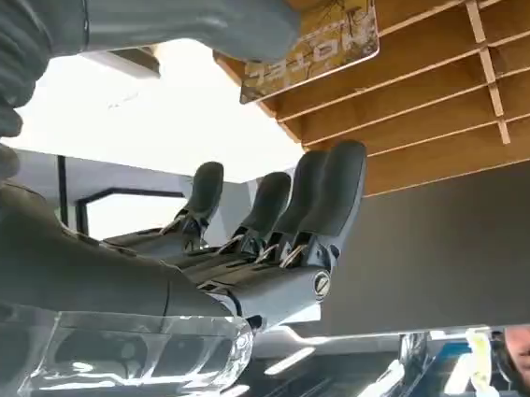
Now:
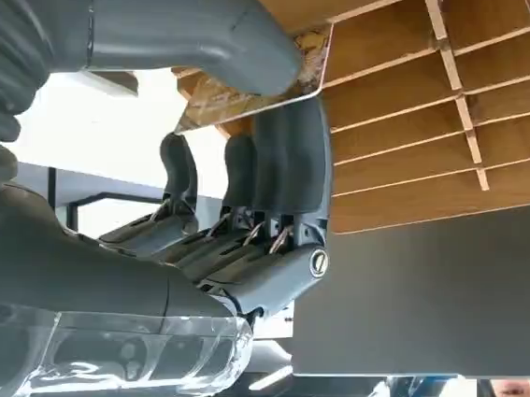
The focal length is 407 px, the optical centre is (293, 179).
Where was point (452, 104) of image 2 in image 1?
[476, 57]
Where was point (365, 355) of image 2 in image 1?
[394, 312]
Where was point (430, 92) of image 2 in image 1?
[455, 47]
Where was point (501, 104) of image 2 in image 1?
[522, 54]
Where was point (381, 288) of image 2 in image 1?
[405, 249]
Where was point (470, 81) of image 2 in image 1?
[493, 33]
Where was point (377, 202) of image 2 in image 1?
[401, 162]
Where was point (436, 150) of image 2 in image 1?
[459, 106]
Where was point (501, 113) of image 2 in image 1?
[523, 64]
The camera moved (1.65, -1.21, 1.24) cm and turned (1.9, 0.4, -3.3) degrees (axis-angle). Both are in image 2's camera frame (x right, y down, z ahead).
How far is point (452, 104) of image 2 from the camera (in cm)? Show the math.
In image 1: (476, 57)
Lens distortion: small
Without the rotation = (476, 57) rotated by (-1.9, -0.4, 3.3) degrees = (477, 82)
Shift in x = 477 - 452 = 25 px
Pixels from centre = 477 - 293 = 184 px
Depth = (focal length × move right - pixels from centre × move ahead) / shift = (407 × 1.65 - 184 × 1.24) / 25 = (671.55 - 228.16) / 25 = 443.39 / 25 = 17.7 cm
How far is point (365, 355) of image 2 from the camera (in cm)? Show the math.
In image 1: (394, 312)
Lens distortion: small
Without the rotation = (394, 312) rotated by (-1.9, -0.4, 3.3) degrees = (384, 332)
Shift in y = 332 - 355 = -23 px
Pixels from centre = 332 - 179 = 153 px
Depth = (focal length × move down - pixels from centre × move ahead) / shift = (407 × (-1.21) - 153 × 1.24) / (-23) = (-492.47 - 189.72) / (-23) = -682.19 / (-23) = 29.7 cm
